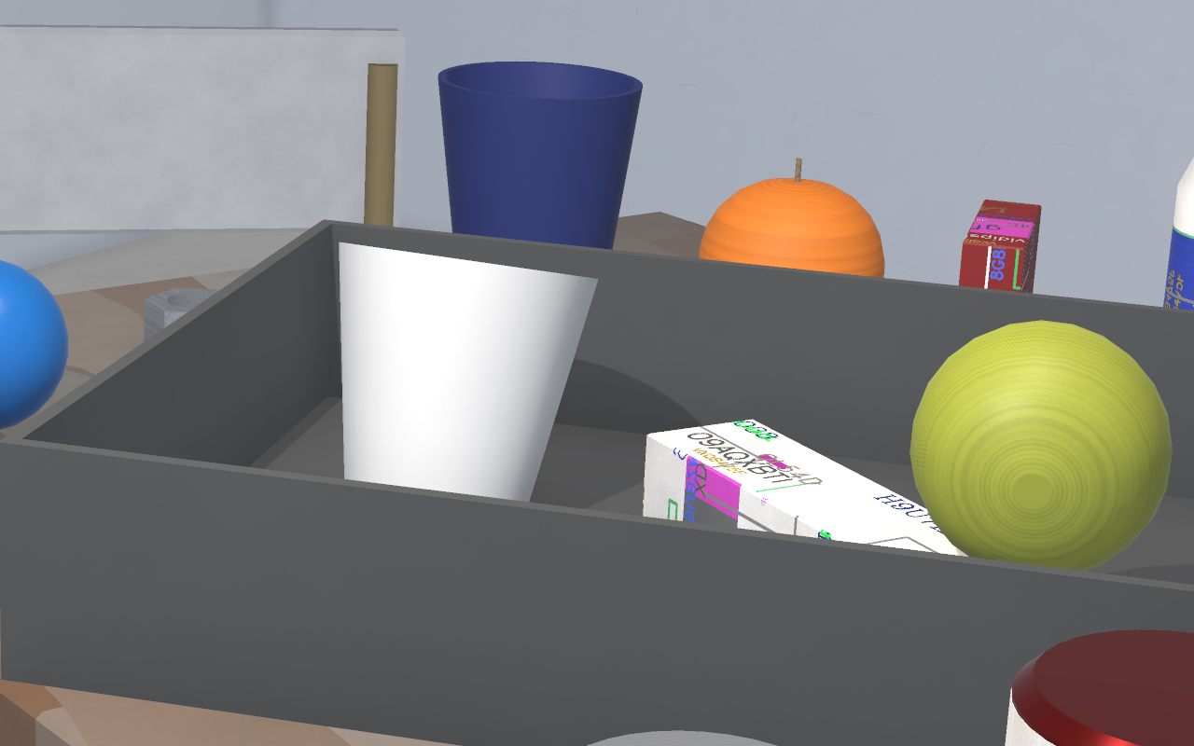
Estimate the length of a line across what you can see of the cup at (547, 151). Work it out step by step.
True size: about 8.2 cm
Opposite edges: (444, 141), (627, 160)
Size in the image = sqrt((627 - 444)^2 + (160 - 141)^2) = 184 px
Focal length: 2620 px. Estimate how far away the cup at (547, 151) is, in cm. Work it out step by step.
Depth = focal length * true size / size in the image = 2620 * 8.2 / 184 = 116.8 cm
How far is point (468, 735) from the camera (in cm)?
75.5
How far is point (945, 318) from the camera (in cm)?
99.4
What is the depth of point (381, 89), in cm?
242.0
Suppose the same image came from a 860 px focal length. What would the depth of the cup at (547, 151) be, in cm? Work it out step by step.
Depth = focal length * true size / size in the image = 860 * 8.2 / 184 = 38.3 cm
